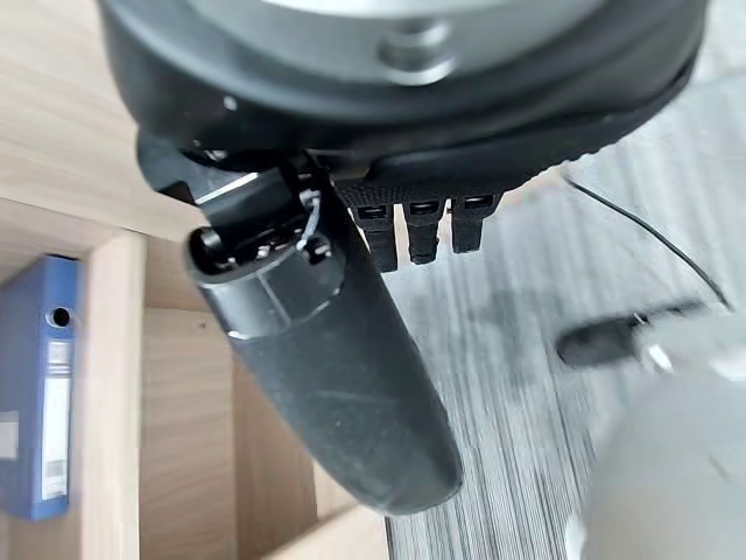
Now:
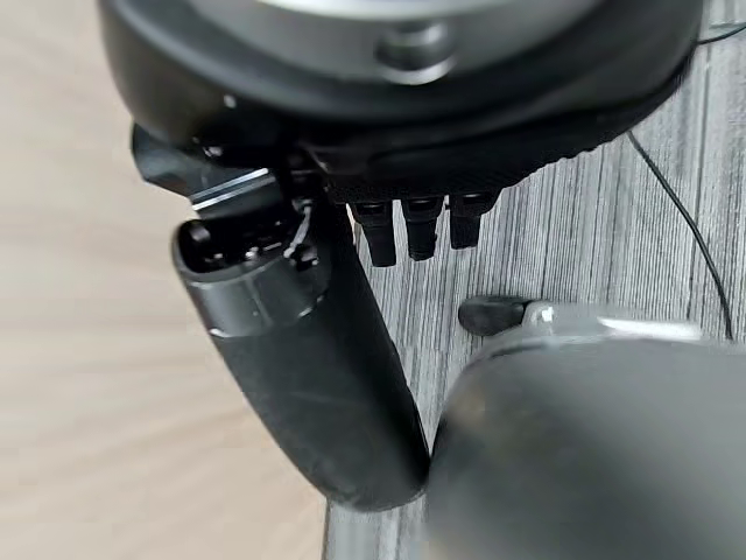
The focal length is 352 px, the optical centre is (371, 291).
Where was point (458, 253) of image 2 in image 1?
[461, 354]
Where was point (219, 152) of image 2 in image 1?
on the gripper
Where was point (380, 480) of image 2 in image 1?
on the gripper
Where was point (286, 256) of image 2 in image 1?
moved
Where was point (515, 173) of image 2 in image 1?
on the gripper
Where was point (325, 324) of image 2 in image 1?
on the gripper
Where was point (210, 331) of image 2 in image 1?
on the gripper
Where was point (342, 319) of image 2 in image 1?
on the gripper
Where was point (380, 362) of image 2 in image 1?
on the gripper
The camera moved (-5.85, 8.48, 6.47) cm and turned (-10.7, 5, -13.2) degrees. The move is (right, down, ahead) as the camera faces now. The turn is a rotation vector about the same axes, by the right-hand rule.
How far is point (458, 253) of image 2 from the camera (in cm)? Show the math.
Match in image 1: (461, 354)
Lens distortion: small
With the camera's turn undone = (461, 354) rotated by (10.7, -5, 13.2) degrees = (419, 302)
Shift in y = 302 - 253 = 49 px
Pixels from centre = 302 - 291 = 11 px
Depth = (focal length × move down - pixels from centre × move ahead) / shift = (352 × 8.48 - 11 × 6.47) / 49 = (2984.96 - 71.17) / 49 = 2913.79 / 49 = 59.5 cm
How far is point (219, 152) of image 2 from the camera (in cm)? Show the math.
Match in image 1: it moves with the camera, so can't triangulate
Estimated depth ≈ 5.1 cm
